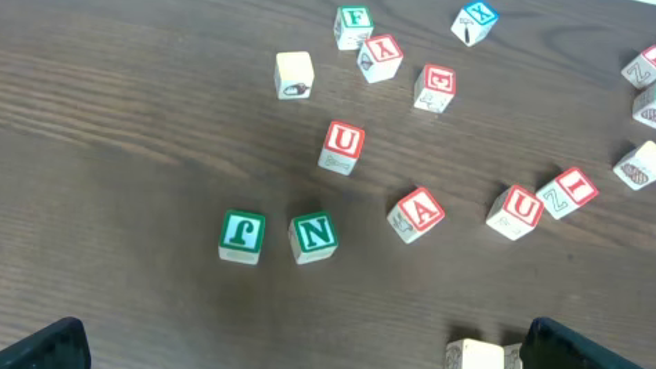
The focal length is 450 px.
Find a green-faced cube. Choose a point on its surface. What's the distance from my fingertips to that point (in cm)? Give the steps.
Where the fingertips would meet: pixel (297, 345), depth ≈ 9.5 cm
Green-faced cube: pixel (240, 239), depth ≈ 32.8 cm
Ahead = object depth - fingertip depth = 32.8 - 9.5 = 23.3 cm
Right of the fingertips ≈ -4.3 cm
Down from the fingertips ≈ 0.5 cm
Distance = sqrt(ahead^2 + right^2 + down^2) = sqrt(23.3^2 + (-4.3)^2 + 0.5^2) = 23.7 cm
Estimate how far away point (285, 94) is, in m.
0.419
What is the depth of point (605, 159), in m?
0.443
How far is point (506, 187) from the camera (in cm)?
41.4
